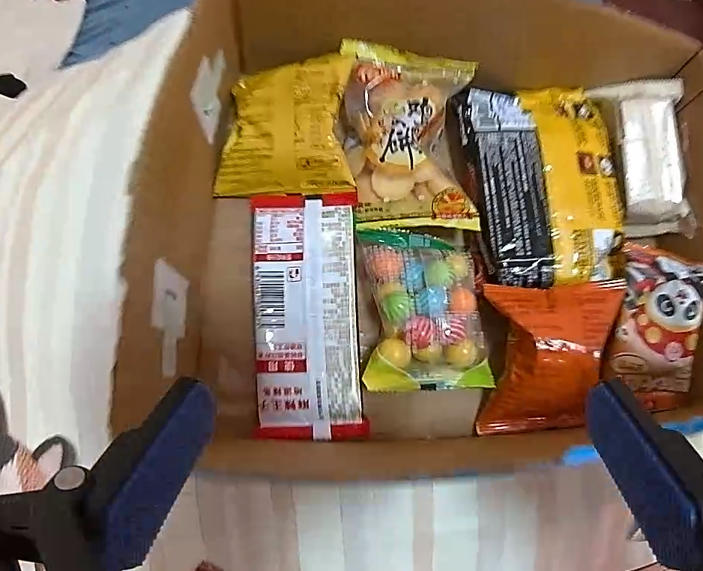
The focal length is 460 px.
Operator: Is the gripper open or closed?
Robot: The gripper is open, with its two jaws wide apart.
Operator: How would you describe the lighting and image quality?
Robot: Evenly lit but slightly soft
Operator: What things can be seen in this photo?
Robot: Two dark gripper jaws, an open cardboard box holding several wrapped packets, and a striped, patterned cloth underneath.
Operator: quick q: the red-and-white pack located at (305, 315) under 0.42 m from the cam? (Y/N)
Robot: Y.
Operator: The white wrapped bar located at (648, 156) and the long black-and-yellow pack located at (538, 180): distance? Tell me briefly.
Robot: ~0.084 m
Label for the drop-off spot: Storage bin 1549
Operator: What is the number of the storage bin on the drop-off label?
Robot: Bin 1549
